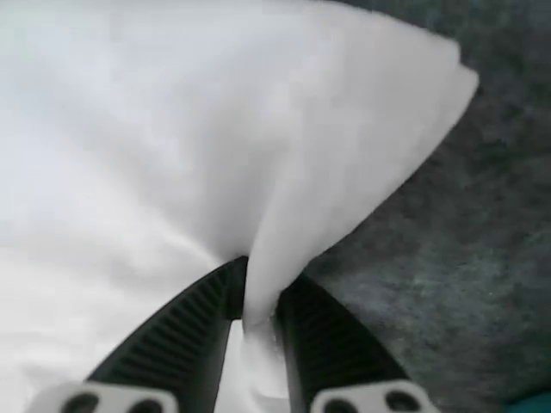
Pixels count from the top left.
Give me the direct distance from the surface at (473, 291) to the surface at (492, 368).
4 centimeters
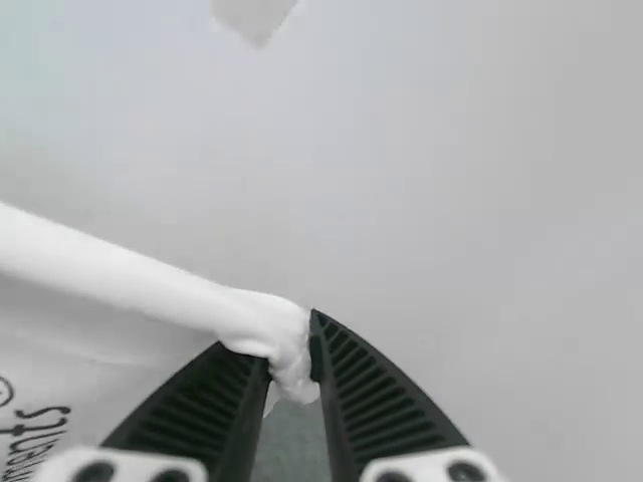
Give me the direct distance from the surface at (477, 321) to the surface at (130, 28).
50 centimeters
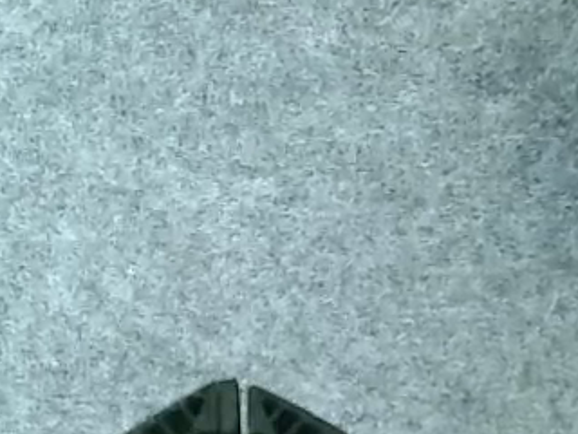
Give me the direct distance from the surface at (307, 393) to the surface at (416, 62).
10 centimeters
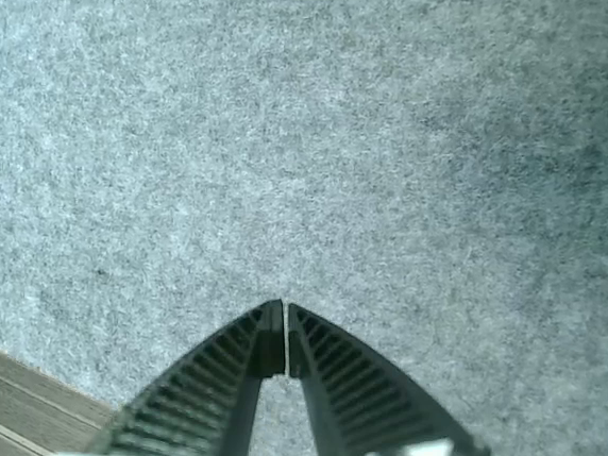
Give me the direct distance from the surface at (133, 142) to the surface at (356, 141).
12 centimeters
